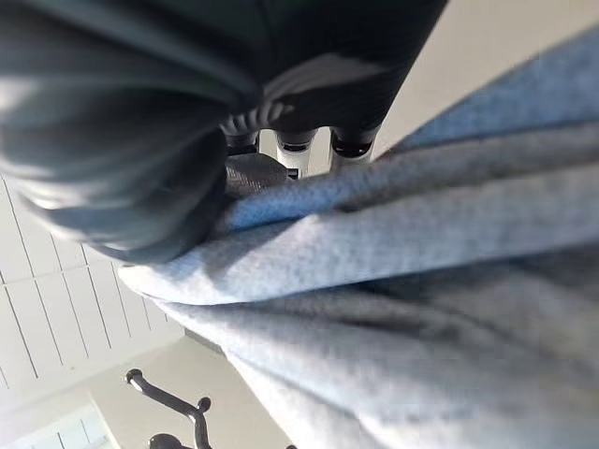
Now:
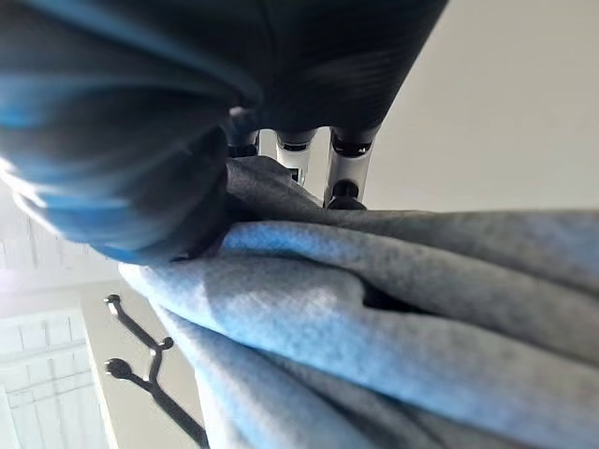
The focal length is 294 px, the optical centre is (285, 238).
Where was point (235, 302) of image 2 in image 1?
moved
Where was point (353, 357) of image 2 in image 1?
moved
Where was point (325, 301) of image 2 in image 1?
moved
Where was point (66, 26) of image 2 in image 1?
on the gripper
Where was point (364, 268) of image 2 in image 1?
moved
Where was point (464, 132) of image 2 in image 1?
hidden
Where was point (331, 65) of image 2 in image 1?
on the gripper
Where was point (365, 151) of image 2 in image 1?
on the gripper
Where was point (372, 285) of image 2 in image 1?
moved
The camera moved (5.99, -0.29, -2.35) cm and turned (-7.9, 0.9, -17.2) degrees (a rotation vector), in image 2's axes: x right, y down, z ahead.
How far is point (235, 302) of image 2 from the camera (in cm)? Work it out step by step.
In image 1: it moved, so can't triangulate
Depth ≈ 6.7 cm
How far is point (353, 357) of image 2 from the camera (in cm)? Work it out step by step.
In image 1: it moved, so can't triangulate
Depth ≈ 5.8 cm
